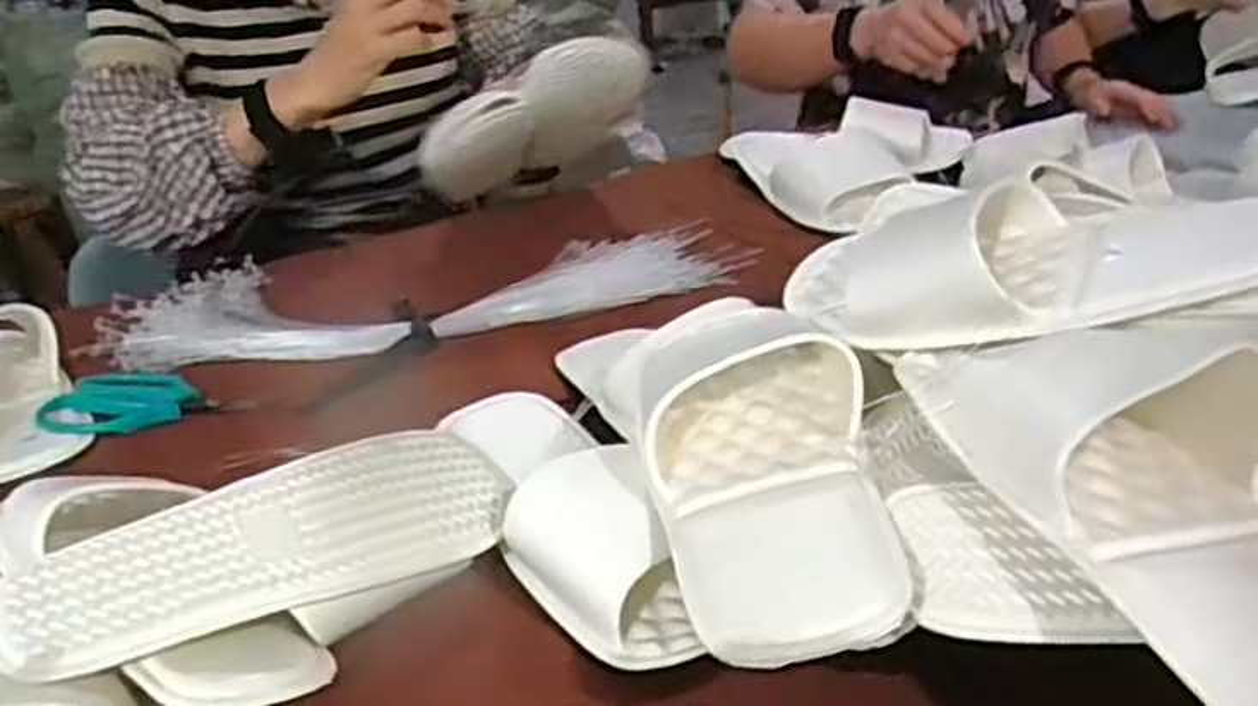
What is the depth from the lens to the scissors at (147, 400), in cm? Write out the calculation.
Opposite edges: (35, 419), (235, 407)
Real size across the view ≈ 13.1 cm
Size in pixels = √((235 − 35)² + (419 − 407)²) = 200 px
Focal length ≈ 1050 px
Depth = focal length × real size / size in pixels = 1050 × 13.1 / 200 = 68.8 cm
